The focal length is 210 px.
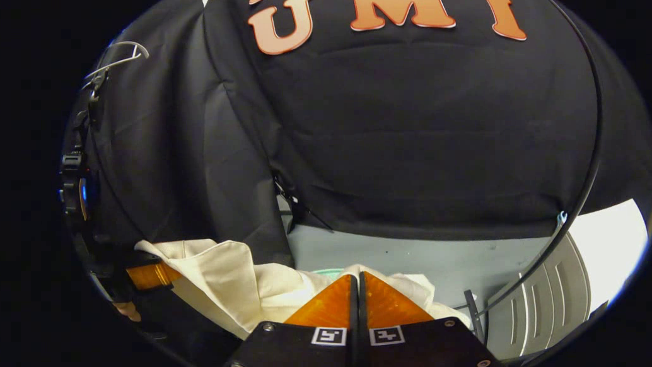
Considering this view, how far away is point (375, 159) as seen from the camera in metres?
0.88

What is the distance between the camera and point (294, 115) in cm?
89.2

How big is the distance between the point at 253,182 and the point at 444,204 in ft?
3.15

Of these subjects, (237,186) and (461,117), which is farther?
(237,186)

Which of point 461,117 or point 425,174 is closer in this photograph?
point 461,117

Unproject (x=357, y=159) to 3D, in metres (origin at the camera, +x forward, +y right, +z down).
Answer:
(0.918, 0.146, -0.124)

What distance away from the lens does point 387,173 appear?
899mm

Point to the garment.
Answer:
(227,282)

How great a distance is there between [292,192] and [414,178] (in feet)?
2.27

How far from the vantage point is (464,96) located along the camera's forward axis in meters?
0.56

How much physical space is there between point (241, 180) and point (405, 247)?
36.20 inches

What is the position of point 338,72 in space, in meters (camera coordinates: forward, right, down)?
(0.691, 0.035, -0.503)

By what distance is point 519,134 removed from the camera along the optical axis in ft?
1.71

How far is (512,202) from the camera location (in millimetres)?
694

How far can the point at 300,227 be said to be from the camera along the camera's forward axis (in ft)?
4.15

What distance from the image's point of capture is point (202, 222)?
0.74 m

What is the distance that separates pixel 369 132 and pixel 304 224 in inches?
30.33

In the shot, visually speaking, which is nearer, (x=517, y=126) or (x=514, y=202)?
(x=517, y=126)
